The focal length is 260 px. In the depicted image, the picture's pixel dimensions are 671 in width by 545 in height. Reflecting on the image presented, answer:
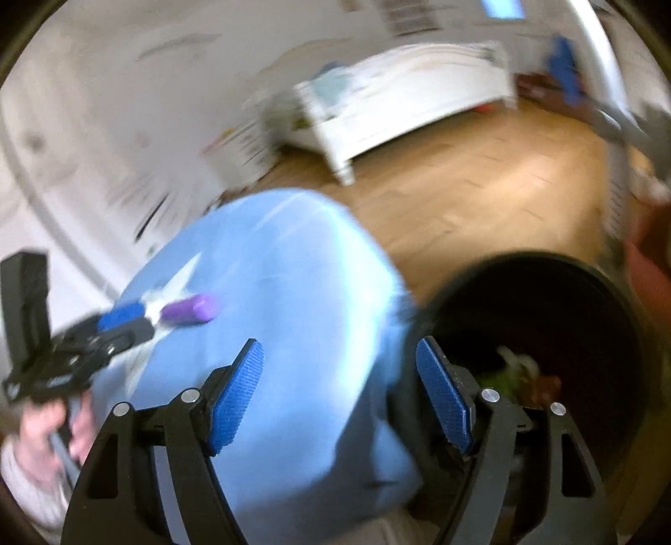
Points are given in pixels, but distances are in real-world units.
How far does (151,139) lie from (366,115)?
6.302 ft

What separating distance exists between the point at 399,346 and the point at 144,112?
308.0 centimetres

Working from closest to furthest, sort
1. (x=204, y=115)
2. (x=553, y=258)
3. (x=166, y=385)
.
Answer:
(x=166, y=385) → (x=553, y=258) → (x=204, y=115)

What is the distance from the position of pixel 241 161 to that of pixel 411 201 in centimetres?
189.4

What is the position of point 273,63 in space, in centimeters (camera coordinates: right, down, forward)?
(-80.4, -275.4, 235.9)

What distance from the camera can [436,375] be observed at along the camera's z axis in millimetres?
91

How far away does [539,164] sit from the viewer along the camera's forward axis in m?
0.973

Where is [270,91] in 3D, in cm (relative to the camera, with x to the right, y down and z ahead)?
(-83.5, -239.5, 257.4)

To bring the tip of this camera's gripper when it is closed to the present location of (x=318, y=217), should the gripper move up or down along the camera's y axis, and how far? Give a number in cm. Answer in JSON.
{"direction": "up", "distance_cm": 9.6}

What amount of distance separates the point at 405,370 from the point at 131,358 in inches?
12.97

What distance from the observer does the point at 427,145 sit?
1536 mm

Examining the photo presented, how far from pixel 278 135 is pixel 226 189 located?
2.845 ft

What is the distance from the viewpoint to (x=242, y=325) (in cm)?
19.3

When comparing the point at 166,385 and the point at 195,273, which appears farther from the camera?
the point at 195,273

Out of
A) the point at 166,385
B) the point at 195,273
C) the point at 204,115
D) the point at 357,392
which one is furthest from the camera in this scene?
the point at 204,115

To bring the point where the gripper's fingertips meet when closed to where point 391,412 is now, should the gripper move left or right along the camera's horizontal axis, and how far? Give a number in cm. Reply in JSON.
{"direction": "right", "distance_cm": 4.5}

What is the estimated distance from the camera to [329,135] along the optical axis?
1334 mm

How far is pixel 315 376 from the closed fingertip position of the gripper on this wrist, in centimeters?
2.0

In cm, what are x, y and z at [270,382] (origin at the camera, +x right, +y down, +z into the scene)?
(-3.9, 6.0, 14.2)

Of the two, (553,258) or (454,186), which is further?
(454,186)

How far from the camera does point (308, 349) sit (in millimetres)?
147

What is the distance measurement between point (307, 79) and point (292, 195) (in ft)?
11.302

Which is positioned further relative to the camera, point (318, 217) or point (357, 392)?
point (318, 217)

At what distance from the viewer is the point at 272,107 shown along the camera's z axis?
250.1 cm

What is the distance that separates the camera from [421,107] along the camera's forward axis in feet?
4.664

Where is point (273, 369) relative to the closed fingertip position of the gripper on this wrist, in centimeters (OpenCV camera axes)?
(-3.9, 1.8, 1.9)

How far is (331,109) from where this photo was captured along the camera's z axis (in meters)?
1.225
